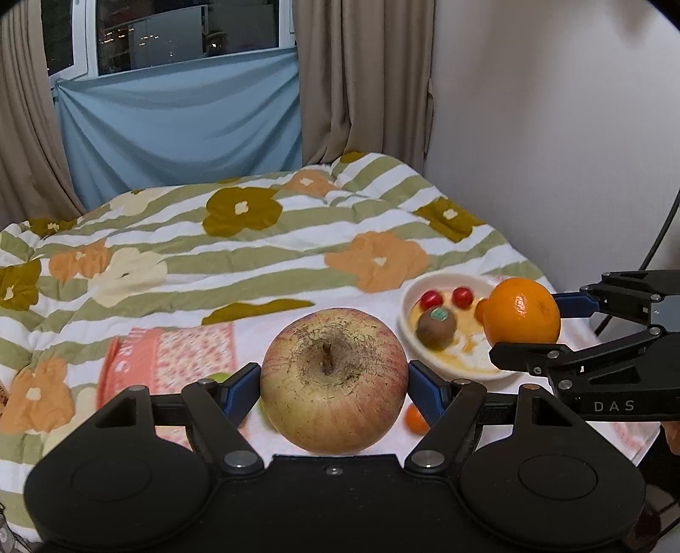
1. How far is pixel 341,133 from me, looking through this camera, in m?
approximately 1.187 m
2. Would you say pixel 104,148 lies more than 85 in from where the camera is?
no
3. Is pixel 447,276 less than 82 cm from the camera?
yes
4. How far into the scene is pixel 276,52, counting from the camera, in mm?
approximately 1097 mm
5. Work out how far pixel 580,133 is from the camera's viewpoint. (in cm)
approximately 67.0 cm
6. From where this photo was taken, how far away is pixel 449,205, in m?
approximately 1.052 m
